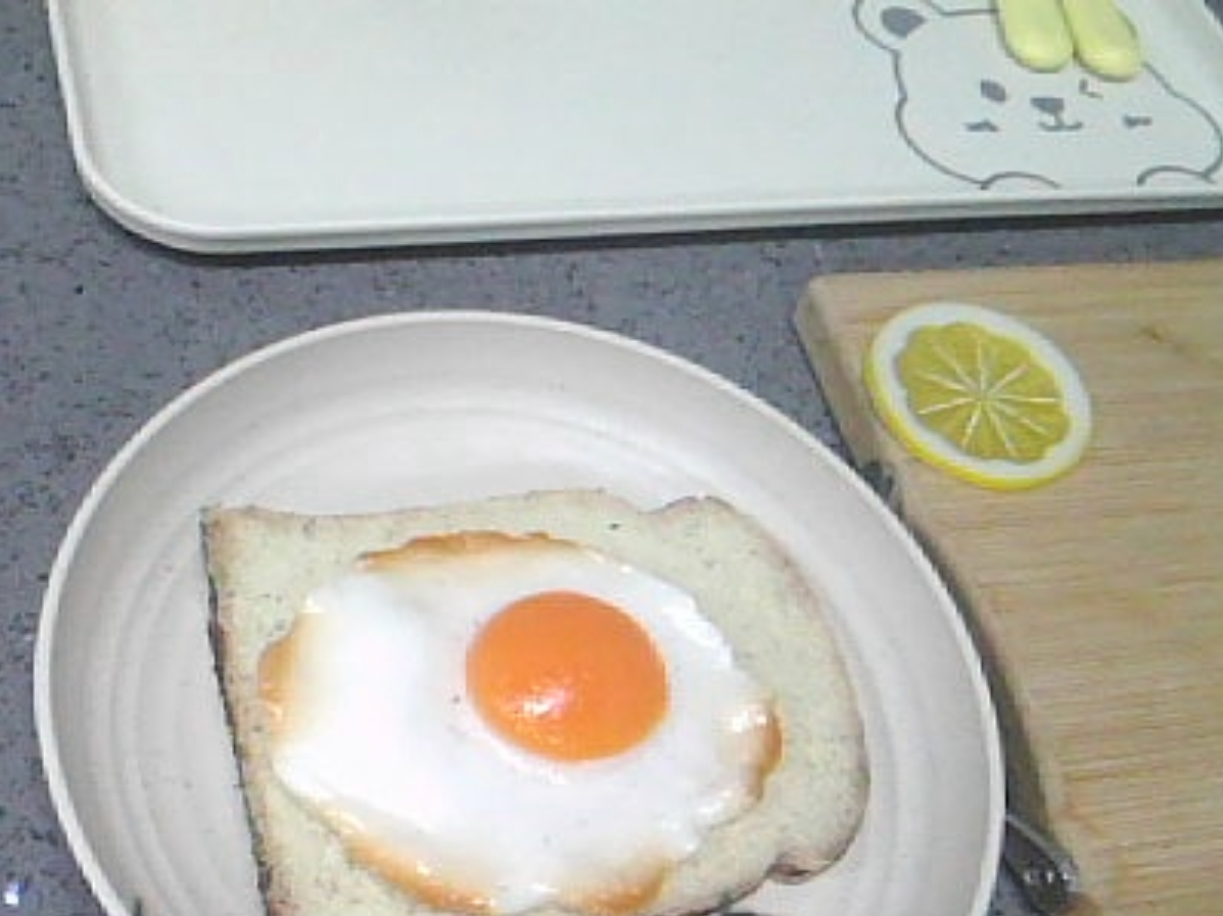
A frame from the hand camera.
Q: 0.036 m: is the fried egg at (516, 718) wider than that? Return a boolean.
A: True
Q: Checking: how far is the white dish at (237, 124) from my camera right now (m)?
A: Along the camera's viewing axis, the white dish at (237, 124) is 0.411 m out.
Q: distance from camera to the fried egg at (516, 718) (m)?
A: From the look of it, the fried egg at (516, 718) is 0.299 m from the camera.
